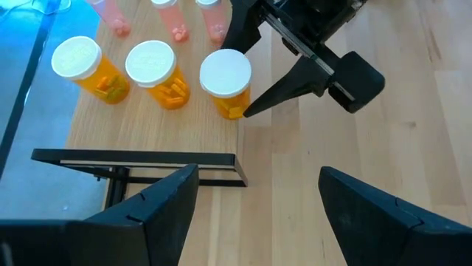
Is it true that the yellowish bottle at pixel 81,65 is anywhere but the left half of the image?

no

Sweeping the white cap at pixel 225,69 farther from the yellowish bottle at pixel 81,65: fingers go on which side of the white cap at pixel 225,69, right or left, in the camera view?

left

